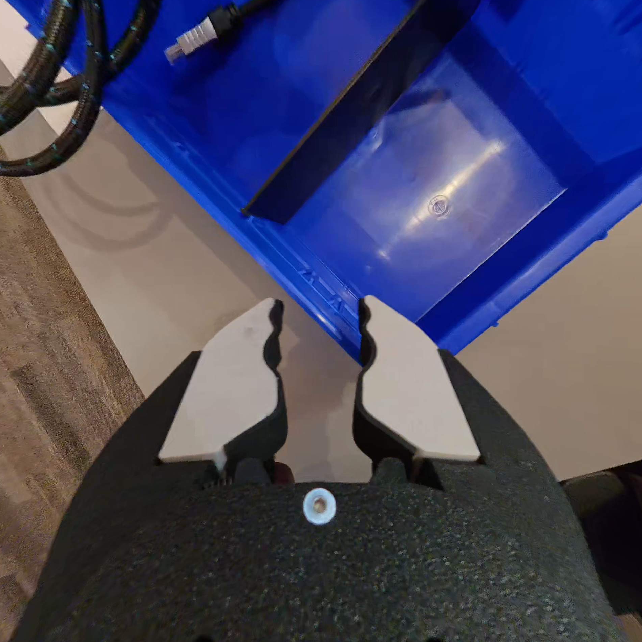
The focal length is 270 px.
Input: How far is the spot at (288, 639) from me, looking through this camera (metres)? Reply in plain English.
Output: From where the picture was taken, the spot at (288, 639) is about 0.04 m away.
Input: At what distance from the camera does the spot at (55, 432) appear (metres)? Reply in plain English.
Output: The depth of the spot at (55, 432) is 1.35 m.
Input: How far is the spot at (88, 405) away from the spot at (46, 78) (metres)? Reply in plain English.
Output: Going straight from the spot at (88, 405) to the spot at (46, 78) covers 1.65 m.
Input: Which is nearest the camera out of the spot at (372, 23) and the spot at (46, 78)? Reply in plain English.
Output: Checking the spot at (372, 23) against the spot at (46, 78), the one with less depth is the spot at (46, 78).
